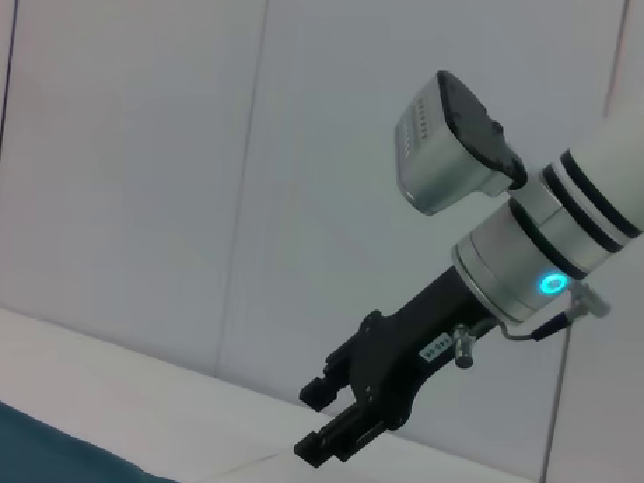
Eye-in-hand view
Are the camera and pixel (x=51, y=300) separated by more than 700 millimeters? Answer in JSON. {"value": true}
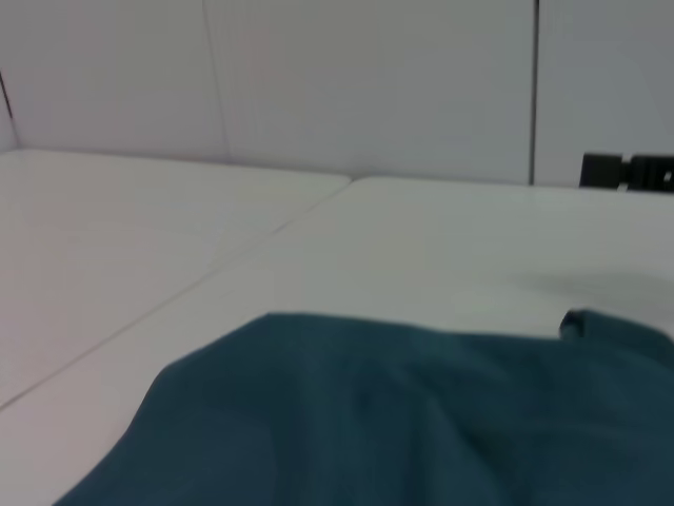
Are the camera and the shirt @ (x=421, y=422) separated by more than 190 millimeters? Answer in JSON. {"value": true}
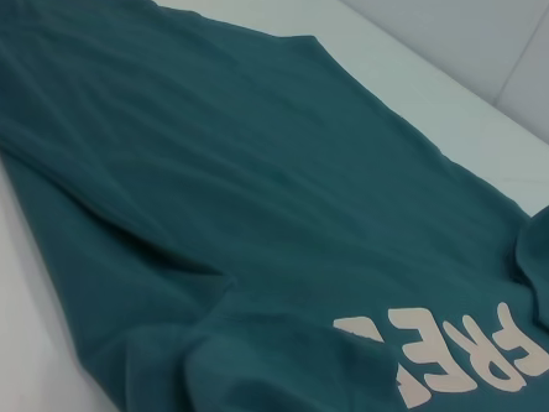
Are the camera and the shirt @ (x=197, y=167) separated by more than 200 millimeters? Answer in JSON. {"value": true}
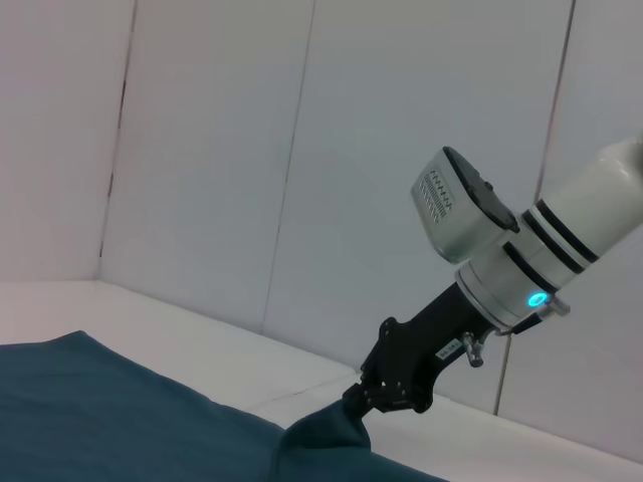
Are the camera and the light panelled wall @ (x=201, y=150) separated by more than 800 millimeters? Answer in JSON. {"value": true}
